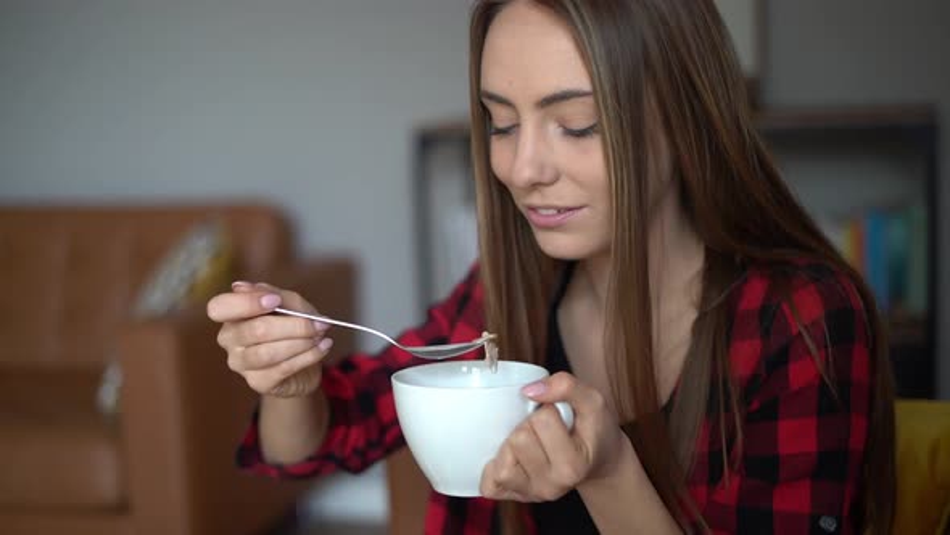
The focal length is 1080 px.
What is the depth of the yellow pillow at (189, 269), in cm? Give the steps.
Opposite edges: (225, 227), (136, 316)
True size: about 28.6 cm
Size in pixels = sqrt((225 - 136)^2 + (316 - 227)^2) = 126 px
Distance = focal length * true size / size in pixels = 1080 * 28.6 / 126 = 245.1 cm
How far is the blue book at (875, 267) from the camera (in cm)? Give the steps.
Opposite edges: (877, 211), (879, 309)
True size: about 21.2 cm
Size in pixels = sqrt((879 - 877)^2 + (309 - 211)^2) = 98 px
Distance = focal length * true size / size in pixels = 1080 * 21.2 / 98 = 233.6 cm
